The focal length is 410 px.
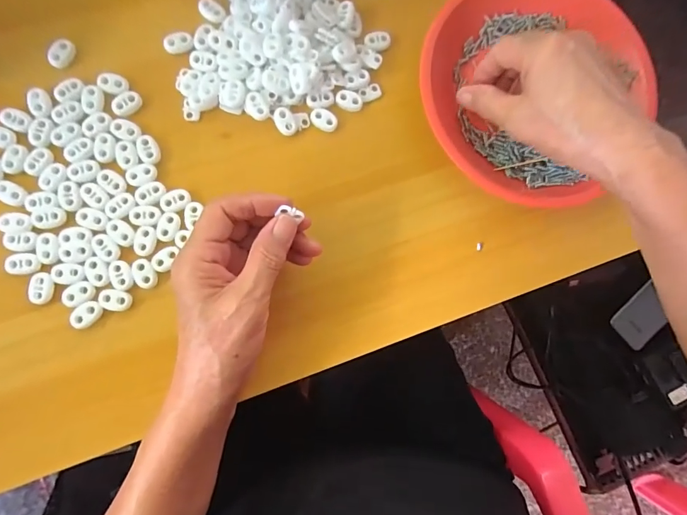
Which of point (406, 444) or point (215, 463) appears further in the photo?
point (406, 444)

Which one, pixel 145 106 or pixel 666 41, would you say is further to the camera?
pixel 666 41

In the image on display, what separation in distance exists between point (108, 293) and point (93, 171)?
9.2 cm

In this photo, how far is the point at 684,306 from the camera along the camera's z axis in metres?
0.269

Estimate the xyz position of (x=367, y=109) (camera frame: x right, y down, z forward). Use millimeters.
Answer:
(20, -123, 339)

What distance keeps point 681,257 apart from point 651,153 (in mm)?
71

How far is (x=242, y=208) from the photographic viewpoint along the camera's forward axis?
0.259 metres

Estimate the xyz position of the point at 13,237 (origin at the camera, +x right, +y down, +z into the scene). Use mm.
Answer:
(-235, -14, 292)

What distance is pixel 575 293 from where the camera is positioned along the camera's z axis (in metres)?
0.527

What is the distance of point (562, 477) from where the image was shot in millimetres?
378

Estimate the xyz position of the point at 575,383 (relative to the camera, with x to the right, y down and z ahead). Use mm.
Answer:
(301, 163, 533)

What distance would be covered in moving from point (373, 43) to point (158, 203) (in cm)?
21.6

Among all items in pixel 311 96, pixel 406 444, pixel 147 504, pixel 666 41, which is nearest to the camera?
pixel 147 504

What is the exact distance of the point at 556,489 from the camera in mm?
376

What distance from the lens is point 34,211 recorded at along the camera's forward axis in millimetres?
295

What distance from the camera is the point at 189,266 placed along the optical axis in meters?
0.246

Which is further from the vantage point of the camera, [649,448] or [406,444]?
[649,448]

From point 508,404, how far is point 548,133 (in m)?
0.750

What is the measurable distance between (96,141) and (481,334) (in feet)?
2.571

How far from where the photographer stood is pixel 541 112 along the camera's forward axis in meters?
0.267

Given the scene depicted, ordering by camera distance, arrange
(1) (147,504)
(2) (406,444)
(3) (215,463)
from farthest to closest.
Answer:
(2) (406,444), (3) (215,463), (1) (147,504)

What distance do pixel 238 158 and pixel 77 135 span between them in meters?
0.117

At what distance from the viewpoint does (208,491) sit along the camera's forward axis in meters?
0.289
